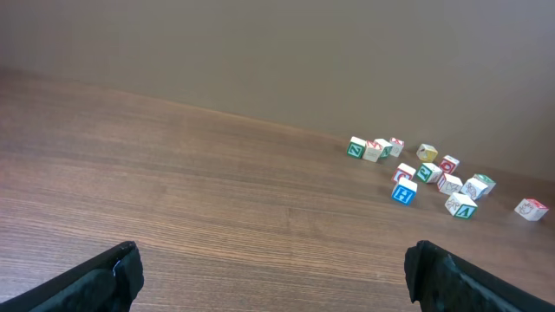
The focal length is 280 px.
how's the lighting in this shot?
it's fairly dim and soft, but everything is still easy to make out.
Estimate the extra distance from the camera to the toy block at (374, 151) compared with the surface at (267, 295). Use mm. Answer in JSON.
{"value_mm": 301}
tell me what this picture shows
a bunch of small white cubes with colored letters and edges sits on a brown wood-grain surface in front of a plain grayish wall, with two dark gripper fingers at the bottom corners.
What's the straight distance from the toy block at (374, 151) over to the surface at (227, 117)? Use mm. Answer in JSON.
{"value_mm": 308}
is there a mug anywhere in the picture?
no, there's no mug
